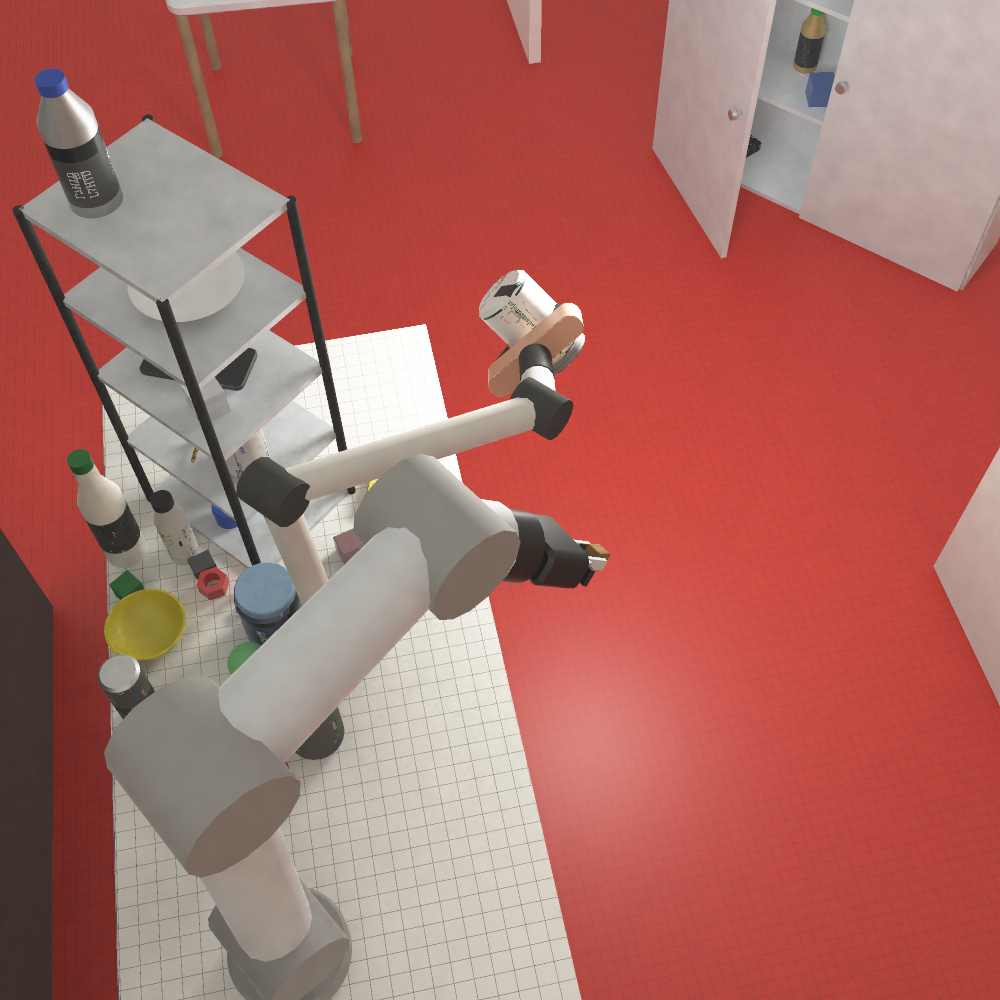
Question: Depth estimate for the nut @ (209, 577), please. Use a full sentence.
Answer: The camera's distance to the nut @ (209, 577) comes out to 172 cm.

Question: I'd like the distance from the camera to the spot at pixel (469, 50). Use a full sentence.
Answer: Seen from the camera, the spot at pixel (469, 50) lies at a depth of 349 cm.

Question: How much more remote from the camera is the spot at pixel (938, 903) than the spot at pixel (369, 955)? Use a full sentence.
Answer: The depth gap between the spot at pixel (369, 955) and the farther spot at pixel (938, 903) is 69 cm.

